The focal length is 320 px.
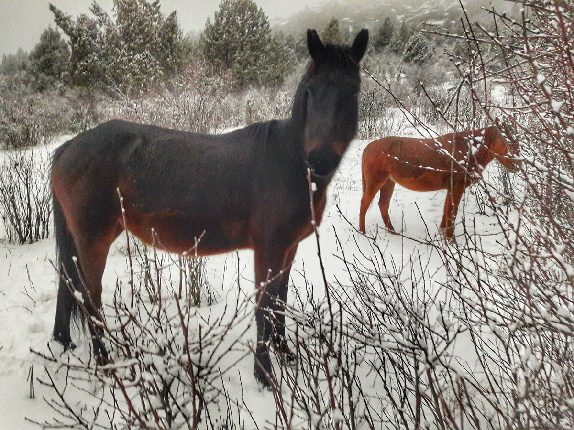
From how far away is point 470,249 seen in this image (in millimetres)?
1110

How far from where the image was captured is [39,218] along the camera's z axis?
3.24 metres

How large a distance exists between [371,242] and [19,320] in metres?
2.84

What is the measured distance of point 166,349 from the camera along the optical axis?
990mm

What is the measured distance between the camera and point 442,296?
2.60 metres

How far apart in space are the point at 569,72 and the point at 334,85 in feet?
3.45

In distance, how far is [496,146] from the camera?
124 inches

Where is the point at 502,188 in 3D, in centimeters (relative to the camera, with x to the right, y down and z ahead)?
(271, -33, 403)

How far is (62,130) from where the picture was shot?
486 centimetres

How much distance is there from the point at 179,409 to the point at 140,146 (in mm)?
1343

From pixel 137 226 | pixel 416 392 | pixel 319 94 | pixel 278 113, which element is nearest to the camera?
pixel 416 392

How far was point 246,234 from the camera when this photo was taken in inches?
72.9

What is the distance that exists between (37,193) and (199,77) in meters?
1.98

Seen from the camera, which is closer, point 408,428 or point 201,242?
point 408,428

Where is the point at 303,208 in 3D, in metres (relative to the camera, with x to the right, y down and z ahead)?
(0.09, -0.03, 1.73)

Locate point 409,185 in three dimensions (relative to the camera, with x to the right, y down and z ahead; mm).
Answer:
(1273, -310, 3336)

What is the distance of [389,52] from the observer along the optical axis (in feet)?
13.5

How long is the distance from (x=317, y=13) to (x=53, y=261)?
11.0ft

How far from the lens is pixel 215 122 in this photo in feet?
11.7

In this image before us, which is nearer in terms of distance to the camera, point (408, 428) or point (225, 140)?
point (408, 428)

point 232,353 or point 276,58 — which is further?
point 276,58

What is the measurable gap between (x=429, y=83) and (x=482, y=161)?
3134 millimetres

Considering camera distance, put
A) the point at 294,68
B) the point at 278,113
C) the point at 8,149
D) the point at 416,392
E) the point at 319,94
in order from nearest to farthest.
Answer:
1. the point at 416,392
2. the point at 319,94
3. the point at 294,68
4. the point at 278,113
5. the point at 8,149
